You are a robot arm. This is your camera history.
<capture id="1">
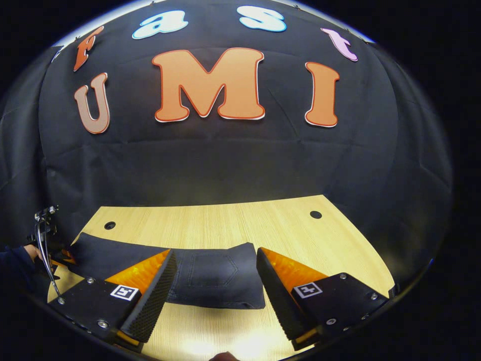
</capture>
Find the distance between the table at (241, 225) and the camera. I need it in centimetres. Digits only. 56.1
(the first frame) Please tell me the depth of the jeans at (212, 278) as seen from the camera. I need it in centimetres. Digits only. 31.1
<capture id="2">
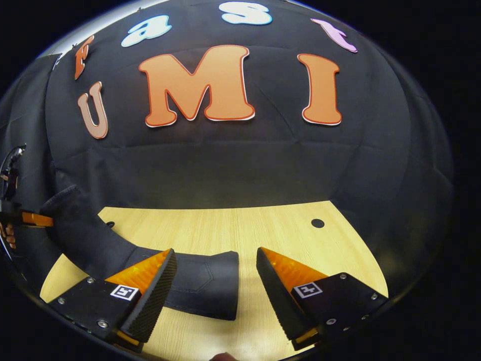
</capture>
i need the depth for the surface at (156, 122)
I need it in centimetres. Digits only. 46.1
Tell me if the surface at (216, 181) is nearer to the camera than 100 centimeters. Yes.
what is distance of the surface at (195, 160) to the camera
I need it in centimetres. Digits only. 54.5
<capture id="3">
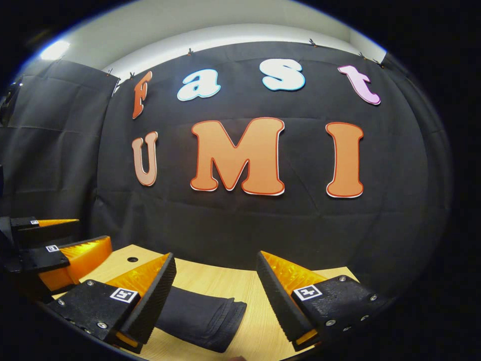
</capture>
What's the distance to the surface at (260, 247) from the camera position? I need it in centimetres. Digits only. 59.0
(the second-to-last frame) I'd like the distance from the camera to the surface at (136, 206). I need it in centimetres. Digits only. 67.6
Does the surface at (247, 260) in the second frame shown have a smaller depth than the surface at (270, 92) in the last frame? Yes.
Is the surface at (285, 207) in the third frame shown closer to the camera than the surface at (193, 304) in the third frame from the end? No.
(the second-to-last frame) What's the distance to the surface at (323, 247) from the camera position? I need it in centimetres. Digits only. 43.9
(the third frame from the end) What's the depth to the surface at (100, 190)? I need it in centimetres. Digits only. 57.7
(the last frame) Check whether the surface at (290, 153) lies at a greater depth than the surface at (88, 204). No.
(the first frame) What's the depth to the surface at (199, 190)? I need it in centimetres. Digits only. 63.7
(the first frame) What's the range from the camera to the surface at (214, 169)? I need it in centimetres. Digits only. 59.2
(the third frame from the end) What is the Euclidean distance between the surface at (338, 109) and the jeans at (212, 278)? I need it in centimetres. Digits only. 77.3
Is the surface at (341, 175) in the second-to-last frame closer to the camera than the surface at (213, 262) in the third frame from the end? No.
